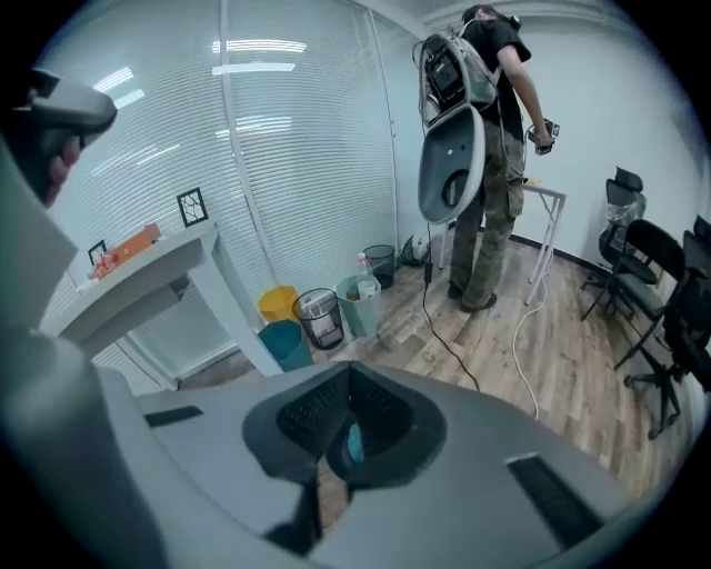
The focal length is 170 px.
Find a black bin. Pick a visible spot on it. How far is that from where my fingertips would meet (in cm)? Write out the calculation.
Where the fingertips would meet: at (343, 358), depth ~ 10.7 cm
Black bin: at (381, 256), depth ~ 126.6 cm
Forward = object depth - fingertip depth = 126.6 - 10.7 = 115.9 cm
Right of the fingertips ~ 22.0 cm
Down from the fingertips ~ -23.5 cm
Total distance = sqrt(forward**2 + right**2 + down**2) = sqrt(115.9**2 + 22.0**2 + (-23.5)**2) = 120.3 cm
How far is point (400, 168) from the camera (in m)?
1.197
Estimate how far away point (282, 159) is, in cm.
70.9
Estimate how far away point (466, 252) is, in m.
0.850
